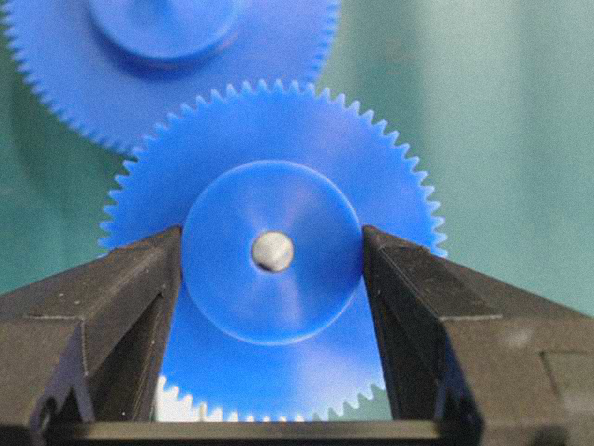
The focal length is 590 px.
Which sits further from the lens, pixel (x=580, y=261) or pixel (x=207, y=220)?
Pixel (x=580, y=261)
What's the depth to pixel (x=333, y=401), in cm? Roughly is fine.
Around 16 centimeters
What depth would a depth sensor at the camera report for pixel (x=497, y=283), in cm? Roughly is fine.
Around 12 centimeters
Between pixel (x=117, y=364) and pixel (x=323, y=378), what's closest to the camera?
Pixel (x=117, y=364)
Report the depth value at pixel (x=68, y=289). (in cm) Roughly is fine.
Around 11 centimeters
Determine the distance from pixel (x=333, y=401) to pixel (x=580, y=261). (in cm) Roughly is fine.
Around 14 centimeters
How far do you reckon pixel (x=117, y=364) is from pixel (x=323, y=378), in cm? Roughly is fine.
Around 6 centimeters
